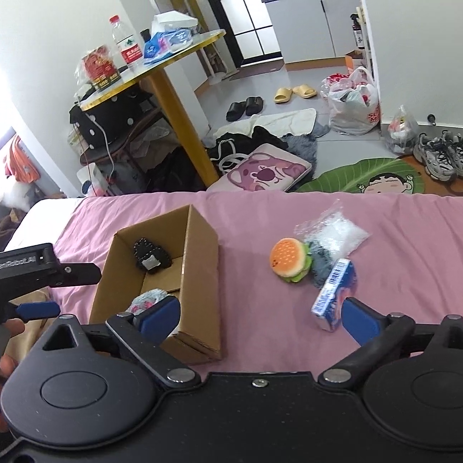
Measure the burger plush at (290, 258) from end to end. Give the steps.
Physical size ≈ 5.2 cm
Edge pixels: (282, 279), (299, 240)
Size in the image = √((299 − 282)² + (279 − 240)²) = 43 px
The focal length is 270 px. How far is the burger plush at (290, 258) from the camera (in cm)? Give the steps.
Depth = focal length × physical size / size in the image = 270 × 5.2 / 43 = 32.7 cm
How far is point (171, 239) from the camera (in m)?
0.397
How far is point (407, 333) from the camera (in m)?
0.075
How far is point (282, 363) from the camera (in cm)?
27.0
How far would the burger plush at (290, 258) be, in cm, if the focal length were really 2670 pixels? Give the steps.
Depth = focal length × physical size / size in the image = 2670 × 5.2 / 43 = 322.9 cm
